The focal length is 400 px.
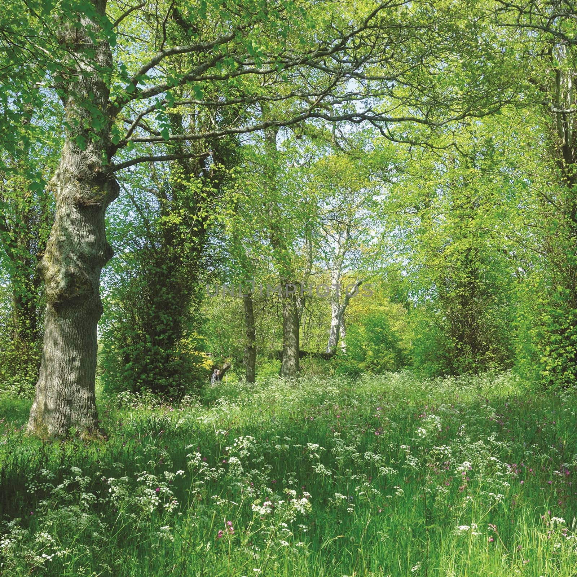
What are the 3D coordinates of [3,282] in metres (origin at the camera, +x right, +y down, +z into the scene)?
(-8.98, -0.20, 12.73)

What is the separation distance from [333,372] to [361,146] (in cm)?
1132

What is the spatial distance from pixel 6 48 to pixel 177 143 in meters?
7.48

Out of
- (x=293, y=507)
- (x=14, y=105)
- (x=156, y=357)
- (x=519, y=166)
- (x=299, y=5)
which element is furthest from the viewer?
(x=519, y=166)

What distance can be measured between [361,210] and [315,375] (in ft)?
35.4

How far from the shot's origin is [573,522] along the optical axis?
3055mm

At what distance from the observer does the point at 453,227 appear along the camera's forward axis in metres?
17.1

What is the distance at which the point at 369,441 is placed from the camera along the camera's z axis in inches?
225

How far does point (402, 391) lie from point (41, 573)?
9873 mm

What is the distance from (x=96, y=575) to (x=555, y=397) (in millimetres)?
10005

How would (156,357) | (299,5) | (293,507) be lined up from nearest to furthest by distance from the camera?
(293,507), (299,5), (156,357)

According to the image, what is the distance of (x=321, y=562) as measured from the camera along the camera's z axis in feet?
8.84

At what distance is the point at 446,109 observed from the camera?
26.3ft

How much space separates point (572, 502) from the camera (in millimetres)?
3809

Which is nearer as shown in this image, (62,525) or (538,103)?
(62,525)

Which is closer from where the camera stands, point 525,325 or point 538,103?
point 538,103

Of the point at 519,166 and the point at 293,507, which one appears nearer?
the point at 293,507

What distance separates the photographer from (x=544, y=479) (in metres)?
4.40

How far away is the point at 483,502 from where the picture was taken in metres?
3.75

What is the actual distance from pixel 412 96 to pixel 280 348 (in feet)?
69.2

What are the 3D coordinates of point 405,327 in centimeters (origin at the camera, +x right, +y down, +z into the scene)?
(960, 321, 3319)

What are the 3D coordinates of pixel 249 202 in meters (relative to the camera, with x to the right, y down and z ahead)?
(-1.09, -2.36, 11.14)

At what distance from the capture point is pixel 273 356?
24.3 meters
